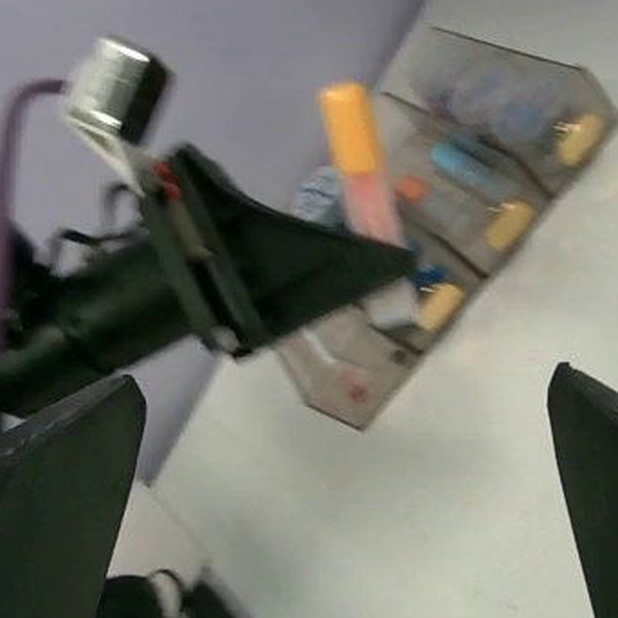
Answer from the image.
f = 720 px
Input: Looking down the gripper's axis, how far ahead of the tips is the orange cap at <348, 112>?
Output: Something like 7.9 inches.
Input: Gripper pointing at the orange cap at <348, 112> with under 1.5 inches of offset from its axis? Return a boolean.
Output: false
